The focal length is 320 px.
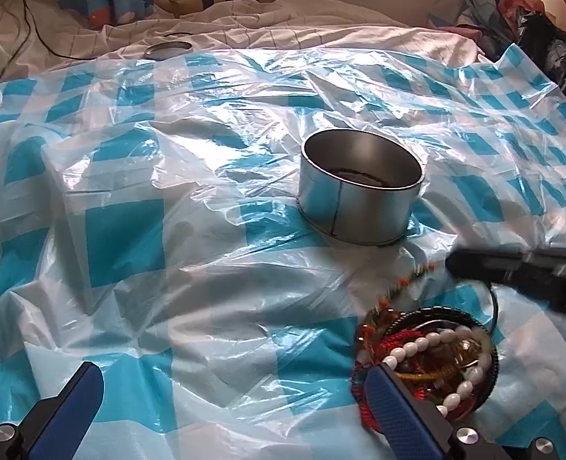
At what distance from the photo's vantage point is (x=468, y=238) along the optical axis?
25.6cm

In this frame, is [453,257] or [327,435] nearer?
[327,435]

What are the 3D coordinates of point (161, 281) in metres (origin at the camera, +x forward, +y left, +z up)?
(0.187, 0.074, -0.031)

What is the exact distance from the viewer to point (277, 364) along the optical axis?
161 mm

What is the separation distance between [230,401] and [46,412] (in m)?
0.097

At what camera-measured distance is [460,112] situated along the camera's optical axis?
0.470 metres

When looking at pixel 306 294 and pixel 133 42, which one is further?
pixel 133 42

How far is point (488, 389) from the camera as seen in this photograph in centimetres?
13.8

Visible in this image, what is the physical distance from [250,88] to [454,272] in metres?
0.365

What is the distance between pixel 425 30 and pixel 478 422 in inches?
40.55

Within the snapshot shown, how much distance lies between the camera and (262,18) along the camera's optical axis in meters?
0.716

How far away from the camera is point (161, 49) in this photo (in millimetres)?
579

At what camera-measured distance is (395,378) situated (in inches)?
3.77

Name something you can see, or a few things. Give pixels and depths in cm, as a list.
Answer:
- blue-and-white checked plastic sheet (129, 237): 20.0 cm
- dark round tray (492, 347): 15.5 cm

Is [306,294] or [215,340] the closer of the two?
[215,340]

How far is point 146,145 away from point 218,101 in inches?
5.40

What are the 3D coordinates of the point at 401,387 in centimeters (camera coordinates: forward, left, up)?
(8.9, -4.0, -4.8)

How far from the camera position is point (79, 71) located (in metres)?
0.463
